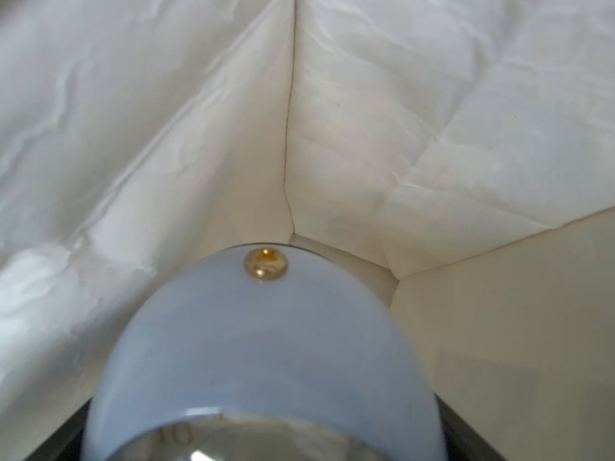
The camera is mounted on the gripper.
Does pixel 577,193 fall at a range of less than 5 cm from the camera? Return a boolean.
False
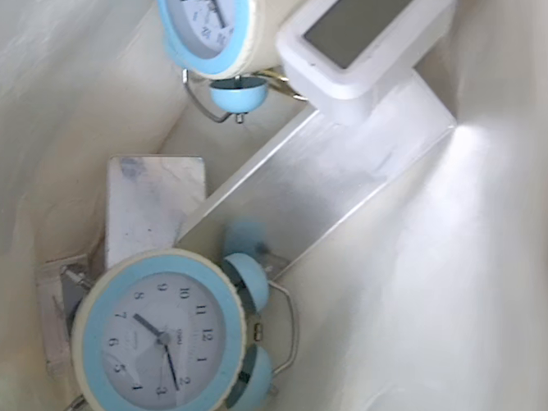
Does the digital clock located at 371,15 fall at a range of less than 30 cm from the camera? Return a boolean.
True
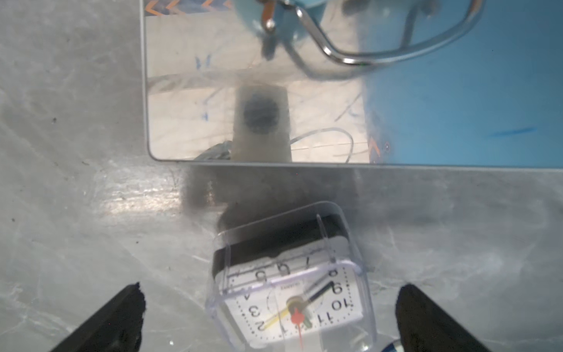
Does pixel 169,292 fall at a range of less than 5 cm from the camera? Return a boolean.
False
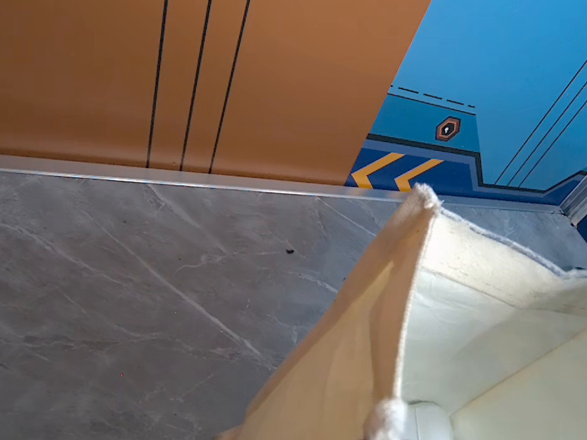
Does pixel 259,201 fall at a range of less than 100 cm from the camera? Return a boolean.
True
